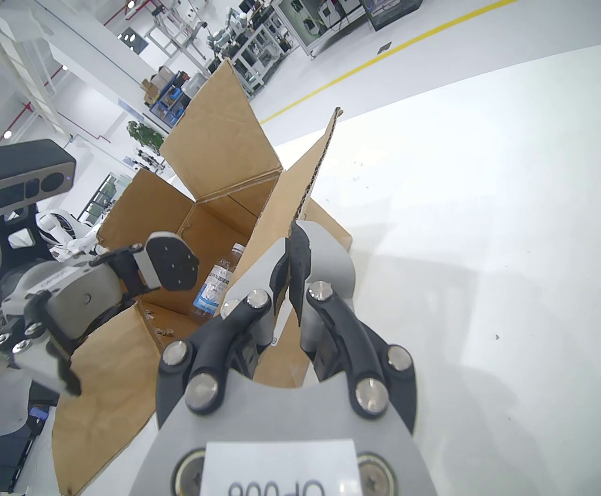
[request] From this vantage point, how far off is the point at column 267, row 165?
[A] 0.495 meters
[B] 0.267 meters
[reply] [B]
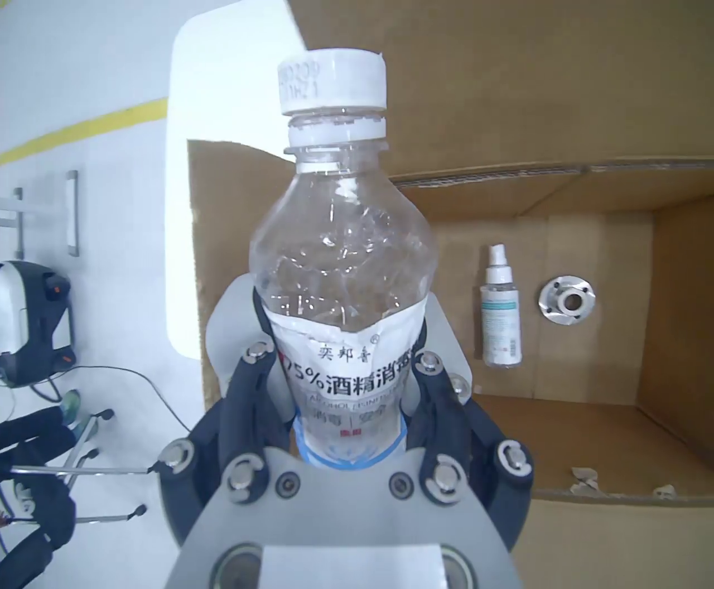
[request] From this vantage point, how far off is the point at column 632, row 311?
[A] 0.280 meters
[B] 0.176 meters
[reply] [A]
